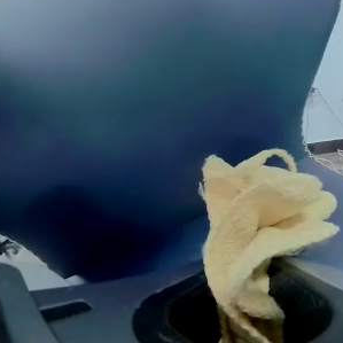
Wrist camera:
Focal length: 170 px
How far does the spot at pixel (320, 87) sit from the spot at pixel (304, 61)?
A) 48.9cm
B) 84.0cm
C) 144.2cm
B
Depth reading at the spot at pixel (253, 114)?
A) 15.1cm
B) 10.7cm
A
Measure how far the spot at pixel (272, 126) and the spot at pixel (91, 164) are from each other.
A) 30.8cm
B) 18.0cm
B
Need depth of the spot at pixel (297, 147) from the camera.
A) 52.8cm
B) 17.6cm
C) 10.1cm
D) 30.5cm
B
